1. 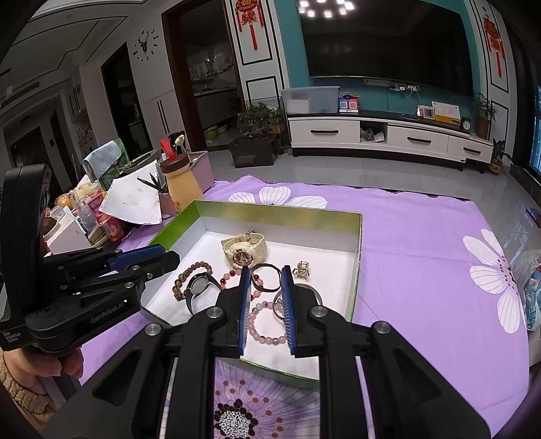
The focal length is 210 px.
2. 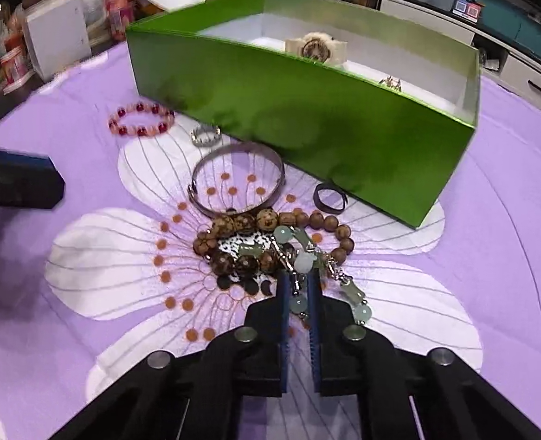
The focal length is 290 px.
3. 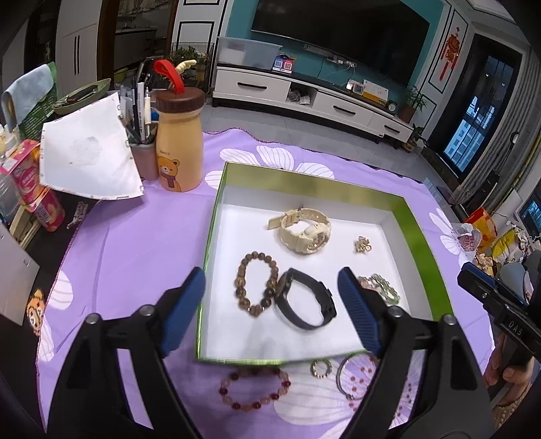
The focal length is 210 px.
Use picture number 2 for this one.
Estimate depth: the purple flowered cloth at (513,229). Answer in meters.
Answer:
around 0.15 m
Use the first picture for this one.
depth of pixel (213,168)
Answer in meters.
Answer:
around 2.00 m
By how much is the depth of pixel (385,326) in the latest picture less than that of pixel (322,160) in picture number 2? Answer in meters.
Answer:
0.10 m
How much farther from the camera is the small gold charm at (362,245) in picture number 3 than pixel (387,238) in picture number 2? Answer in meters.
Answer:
0.12 m
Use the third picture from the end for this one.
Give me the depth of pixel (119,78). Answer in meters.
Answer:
around 2.43 m
